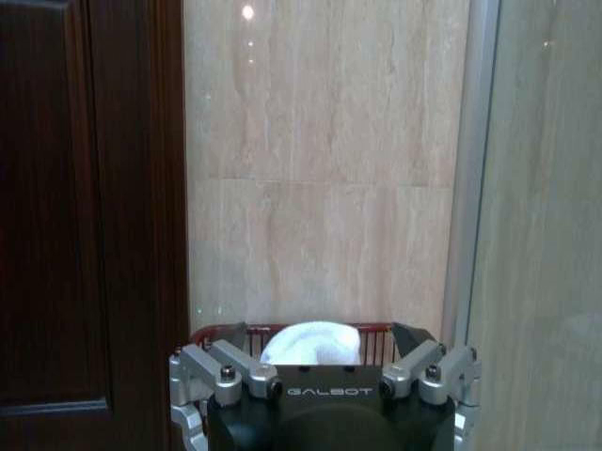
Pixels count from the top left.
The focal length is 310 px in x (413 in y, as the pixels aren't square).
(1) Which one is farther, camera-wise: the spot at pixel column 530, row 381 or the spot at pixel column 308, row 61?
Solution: the spot at pixel column 530, row 381
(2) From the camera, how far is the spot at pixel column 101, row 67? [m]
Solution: about 0.554 metres
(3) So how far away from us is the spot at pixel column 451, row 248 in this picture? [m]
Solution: about 0.577 metres
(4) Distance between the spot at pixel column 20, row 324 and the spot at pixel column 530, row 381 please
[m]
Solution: about 1.048 metres
